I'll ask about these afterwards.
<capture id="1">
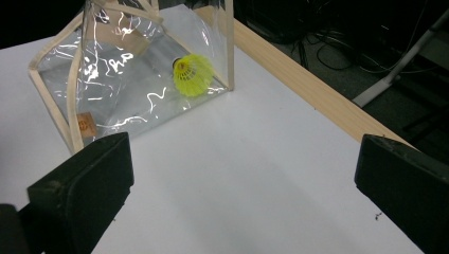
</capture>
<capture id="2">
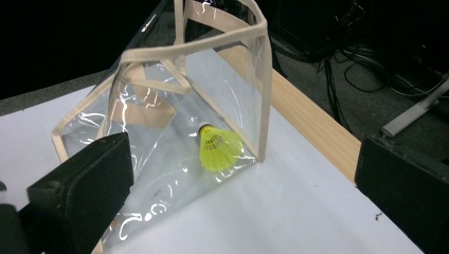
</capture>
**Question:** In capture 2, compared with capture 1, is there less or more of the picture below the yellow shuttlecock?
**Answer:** less

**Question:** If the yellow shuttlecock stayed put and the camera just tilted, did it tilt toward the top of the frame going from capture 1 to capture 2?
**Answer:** yes

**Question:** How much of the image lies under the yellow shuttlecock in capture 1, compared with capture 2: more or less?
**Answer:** more

